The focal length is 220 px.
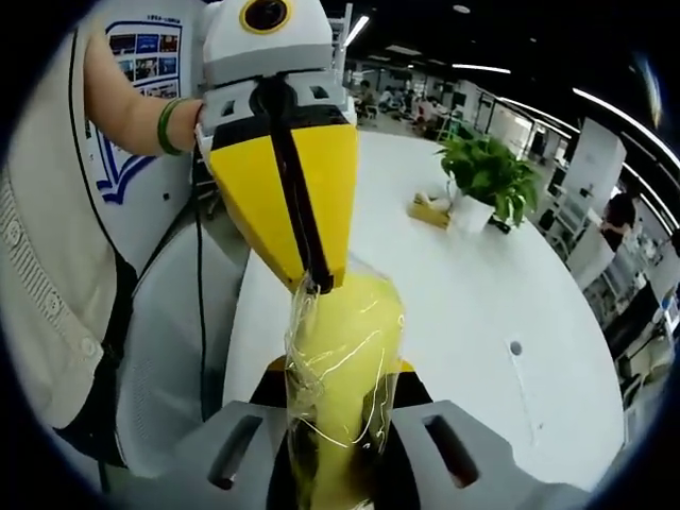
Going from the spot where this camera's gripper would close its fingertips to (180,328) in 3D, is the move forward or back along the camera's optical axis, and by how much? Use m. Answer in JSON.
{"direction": "forward", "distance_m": 0.164}

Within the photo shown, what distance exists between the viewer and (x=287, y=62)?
9.2 cm

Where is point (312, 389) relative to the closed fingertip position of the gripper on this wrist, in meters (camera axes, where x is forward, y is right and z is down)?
(-0.070, -0.020, -0.014)

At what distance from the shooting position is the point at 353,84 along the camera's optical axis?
4.55 meters

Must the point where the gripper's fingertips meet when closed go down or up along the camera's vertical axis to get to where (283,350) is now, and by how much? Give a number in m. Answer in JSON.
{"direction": "down", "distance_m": 0.116}

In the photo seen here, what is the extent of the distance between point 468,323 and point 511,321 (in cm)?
14.7

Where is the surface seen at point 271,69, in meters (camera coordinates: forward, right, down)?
(0.093, -0.041, -0.105)

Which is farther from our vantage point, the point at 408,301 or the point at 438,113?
the point at 438,113

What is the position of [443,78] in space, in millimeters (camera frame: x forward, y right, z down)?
(4136, 2681, -4575)

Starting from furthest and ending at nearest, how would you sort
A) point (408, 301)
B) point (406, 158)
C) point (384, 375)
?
point (406, 158) > point (408, 301) > point (384, 375)

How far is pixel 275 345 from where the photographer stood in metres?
0.36

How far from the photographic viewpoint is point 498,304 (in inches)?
18.03

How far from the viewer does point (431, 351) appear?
0.37 meters

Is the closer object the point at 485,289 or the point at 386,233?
the point at 485,289

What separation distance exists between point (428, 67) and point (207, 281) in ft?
21.65

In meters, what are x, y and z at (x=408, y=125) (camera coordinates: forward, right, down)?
(4.906, 1.699, -3.204)

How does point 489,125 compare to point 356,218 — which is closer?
point 356,218

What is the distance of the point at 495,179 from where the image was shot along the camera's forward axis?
502 millimetres

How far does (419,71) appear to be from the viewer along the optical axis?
420.4cm

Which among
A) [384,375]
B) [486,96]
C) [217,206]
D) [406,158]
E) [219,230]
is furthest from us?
[486,96]

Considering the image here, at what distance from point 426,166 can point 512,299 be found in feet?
2.89

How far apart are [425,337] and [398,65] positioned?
635.3 cm

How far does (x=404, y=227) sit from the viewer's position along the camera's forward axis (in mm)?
649

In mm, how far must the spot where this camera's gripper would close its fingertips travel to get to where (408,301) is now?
357

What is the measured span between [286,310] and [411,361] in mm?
254

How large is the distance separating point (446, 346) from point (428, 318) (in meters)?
0.07

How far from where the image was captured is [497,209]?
525 mm
